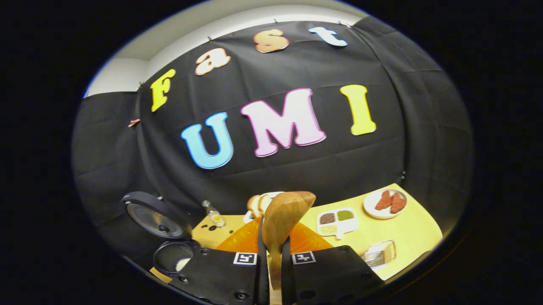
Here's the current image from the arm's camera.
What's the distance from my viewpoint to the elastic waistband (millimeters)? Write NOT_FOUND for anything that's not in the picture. NOT_FOUND
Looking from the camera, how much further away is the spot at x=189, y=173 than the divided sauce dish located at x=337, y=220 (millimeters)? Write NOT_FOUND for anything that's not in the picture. 279
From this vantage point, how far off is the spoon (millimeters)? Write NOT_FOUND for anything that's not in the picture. 80
